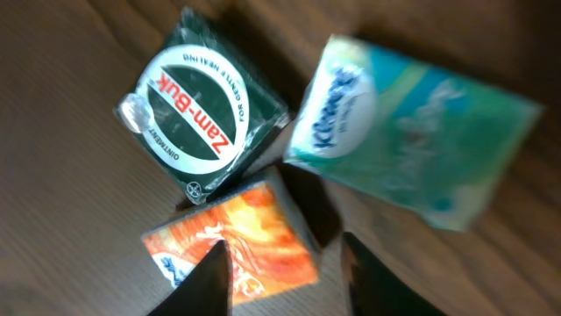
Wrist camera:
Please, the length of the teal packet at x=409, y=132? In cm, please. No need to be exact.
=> About 7 cm.
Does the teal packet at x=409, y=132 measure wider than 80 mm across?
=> nope
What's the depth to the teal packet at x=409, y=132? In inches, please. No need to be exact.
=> 4 in.
